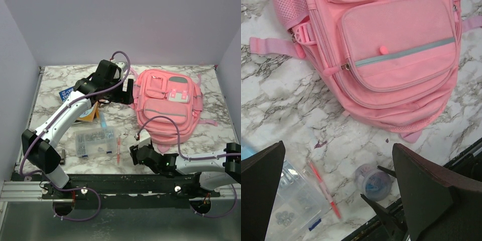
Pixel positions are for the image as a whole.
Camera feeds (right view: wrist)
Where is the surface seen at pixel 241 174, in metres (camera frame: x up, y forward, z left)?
(-0.024, 0.084, 0.054)

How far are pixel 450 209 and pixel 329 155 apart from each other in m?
0.334

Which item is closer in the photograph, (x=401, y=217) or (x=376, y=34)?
(x=376, y=34)

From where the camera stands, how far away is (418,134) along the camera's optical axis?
45.4cm

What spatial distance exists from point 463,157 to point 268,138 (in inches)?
18.79

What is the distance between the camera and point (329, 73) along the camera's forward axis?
314 mm

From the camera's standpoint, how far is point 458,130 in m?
0.515

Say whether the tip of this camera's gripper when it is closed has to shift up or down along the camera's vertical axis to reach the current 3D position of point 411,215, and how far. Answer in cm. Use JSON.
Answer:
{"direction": "down", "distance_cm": 3.2}

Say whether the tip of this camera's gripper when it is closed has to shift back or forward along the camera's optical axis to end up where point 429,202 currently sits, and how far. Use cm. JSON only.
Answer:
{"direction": "back", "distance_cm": 6.1}

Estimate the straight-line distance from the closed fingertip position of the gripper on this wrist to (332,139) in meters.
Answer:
0.242

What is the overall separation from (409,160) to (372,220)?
38.4 cm

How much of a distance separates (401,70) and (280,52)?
21.1 centimetres

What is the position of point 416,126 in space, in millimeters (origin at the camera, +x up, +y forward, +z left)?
(-11, 394, -107)

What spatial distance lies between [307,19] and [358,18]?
3.19 inches

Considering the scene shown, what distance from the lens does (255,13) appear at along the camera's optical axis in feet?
1.036

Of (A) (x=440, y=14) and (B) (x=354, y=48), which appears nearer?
(B) (x=354, y=48)

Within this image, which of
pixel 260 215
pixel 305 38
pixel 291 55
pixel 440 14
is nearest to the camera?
pixel 260 215

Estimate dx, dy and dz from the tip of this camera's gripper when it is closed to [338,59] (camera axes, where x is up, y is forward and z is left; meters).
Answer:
(0.118, 0.166, 0.020)

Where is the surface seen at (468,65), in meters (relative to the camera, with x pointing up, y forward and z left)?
(0.138, 0.508, -0.265)

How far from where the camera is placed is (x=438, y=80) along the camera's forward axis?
391 millimetres

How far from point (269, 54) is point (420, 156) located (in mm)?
319

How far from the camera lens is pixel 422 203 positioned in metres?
0.094

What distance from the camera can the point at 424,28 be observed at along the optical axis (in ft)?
1.199

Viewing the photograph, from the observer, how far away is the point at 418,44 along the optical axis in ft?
1.186

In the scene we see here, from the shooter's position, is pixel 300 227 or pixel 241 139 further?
pixel 300 227

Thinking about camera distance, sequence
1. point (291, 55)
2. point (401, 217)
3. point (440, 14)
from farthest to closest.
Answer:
point (401, 217) → point (440, 14) → point (291, 55)

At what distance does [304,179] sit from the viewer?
36.9cm
